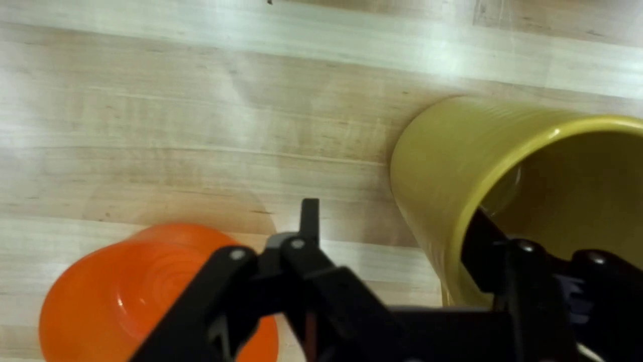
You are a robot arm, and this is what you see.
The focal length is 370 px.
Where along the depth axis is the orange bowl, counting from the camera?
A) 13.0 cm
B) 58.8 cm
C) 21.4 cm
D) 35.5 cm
C) 21.4 cm
